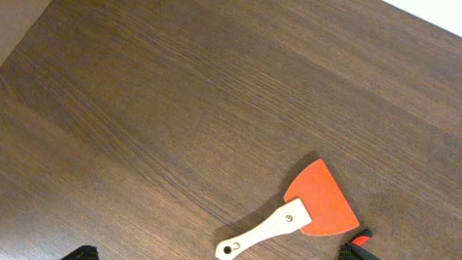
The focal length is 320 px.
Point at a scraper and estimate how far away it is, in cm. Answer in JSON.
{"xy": [315, 212], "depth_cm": 41.4}
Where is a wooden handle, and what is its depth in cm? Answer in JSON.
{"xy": [290, 217], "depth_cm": 41.2}
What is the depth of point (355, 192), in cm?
42.8
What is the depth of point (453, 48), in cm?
47.1
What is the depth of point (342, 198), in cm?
41.6
